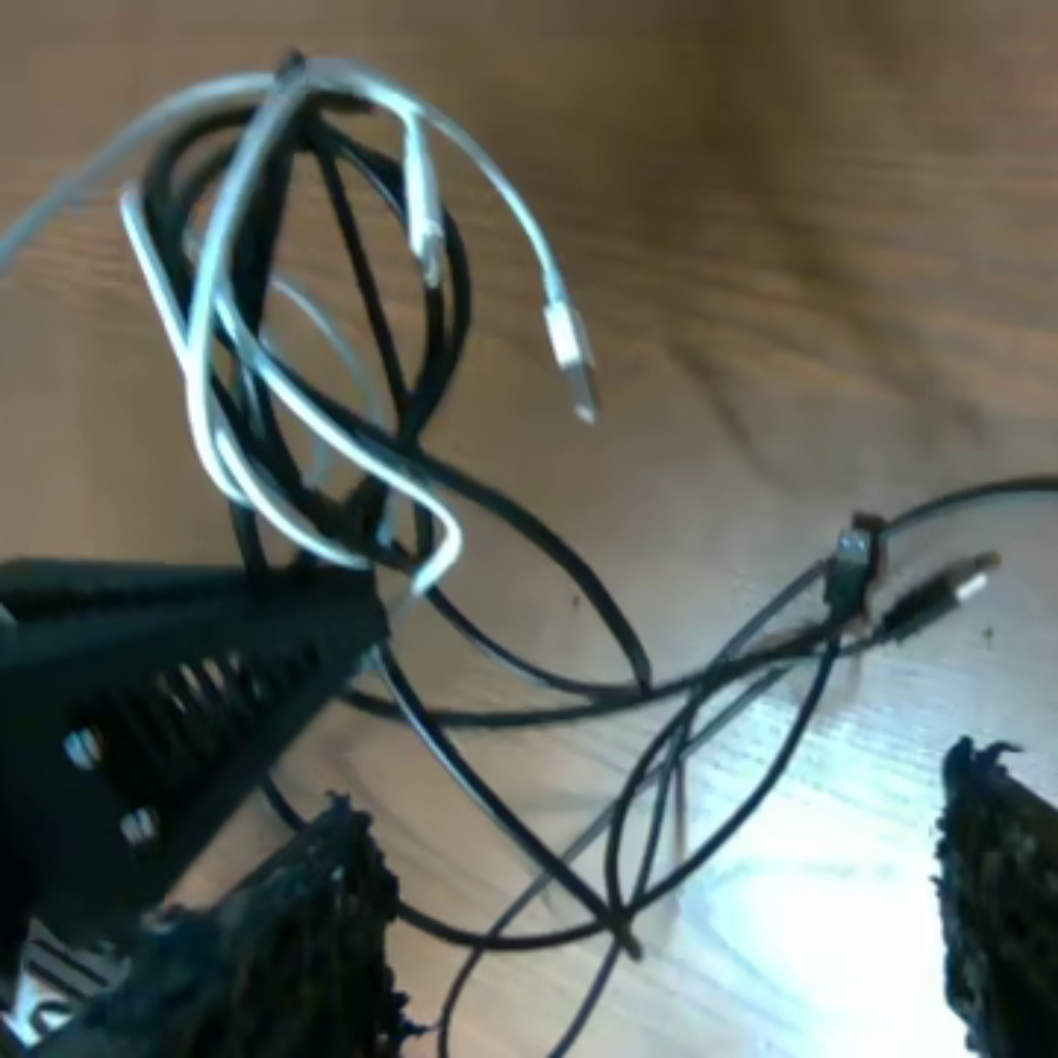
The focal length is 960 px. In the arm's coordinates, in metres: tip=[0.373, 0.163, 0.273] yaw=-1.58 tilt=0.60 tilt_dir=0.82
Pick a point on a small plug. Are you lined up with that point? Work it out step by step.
Small plug: pixel (933, 601)
Spot straight below the gripper: (983, 598)
Gap right in the image ≈ -0.018 m
Gap up in the image ≈ -0.002 m
Image right, in the arm's axes = (cos(yaw), sin(yaw)) = (cos(-1.58), sin(-1.58)) = (-0.009, -1.000)
Image up, in the arm's axes = (-sin(yaw), cos(yaw)) = (1.000, -0.009)
Move = gap right × image right + gap up × image up = -0.018 × (-0.009, -1.000) + (-0.002) × (1.000, -0.009) = (-0.002, 0.018) m
New position = tip + move = (0.373, 0.163) + (-0.002, 0.018) = (0.371, 0.181) m
Distance to move = √((-0.002)² + 0.018²) = 0.018 m
Lined up (within 0.02 m)? 0.018 < 0.02, so yes
